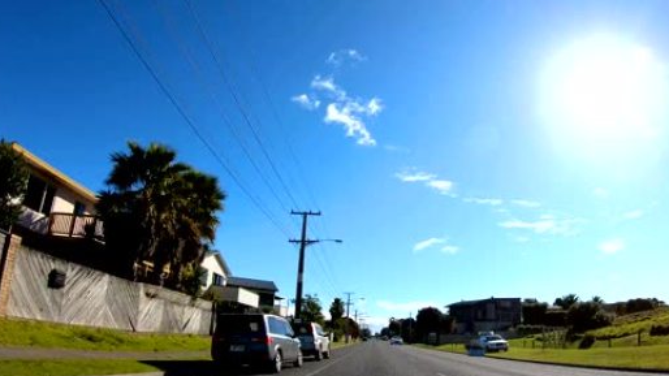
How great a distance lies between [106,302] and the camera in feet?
76.0

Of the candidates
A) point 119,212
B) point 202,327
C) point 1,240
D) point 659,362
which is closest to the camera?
point 1,240

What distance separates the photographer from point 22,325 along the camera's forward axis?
55.0 feet

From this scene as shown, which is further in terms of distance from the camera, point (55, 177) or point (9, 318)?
point (55, 177)

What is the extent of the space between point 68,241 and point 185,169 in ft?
22.3

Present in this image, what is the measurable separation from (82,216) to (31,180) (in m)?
3.13

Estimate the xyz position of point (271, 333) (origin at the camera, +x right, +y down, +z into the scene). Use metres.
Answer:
(-1.96, 4.59, 18.58)

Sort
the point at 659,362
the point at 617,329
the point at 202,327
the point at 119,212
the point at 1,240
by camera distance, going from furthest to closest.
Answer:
the point at 617,329 > the point at 202,327 > the point at 119,212 > the point at 659,362 > the point at 1,240

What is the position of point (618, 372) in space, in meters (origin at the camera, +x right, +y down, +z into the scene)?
(10.36, 6.74, 20.68)

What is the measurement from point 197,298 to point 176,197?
26.2 ft

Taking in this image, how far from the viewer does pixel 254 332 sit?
18285mm

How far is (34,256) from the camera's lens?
18.7 m

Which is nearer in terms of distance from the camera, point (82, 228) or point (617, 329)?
point (82, 228)

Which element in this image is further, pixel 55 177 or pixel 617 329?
pixel 617 329

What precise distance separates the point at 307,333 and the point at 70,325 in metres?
12.0

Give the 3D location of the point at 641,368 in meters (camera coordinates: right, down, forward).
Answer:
(12.03, 7.10, 22.21)

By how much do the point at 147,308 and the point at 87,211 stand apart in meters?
11.6

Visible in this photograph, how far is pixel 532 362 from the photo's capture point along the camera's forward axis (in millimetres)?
32287

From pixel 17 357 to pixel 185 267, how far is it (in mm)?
18893

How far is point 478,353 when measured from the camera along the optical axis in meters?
52.1

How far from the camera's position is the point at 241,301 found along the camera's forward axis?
184 ft

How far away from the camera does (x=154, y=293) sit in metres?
27.8

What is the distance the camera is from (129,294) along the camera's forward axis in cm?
2531
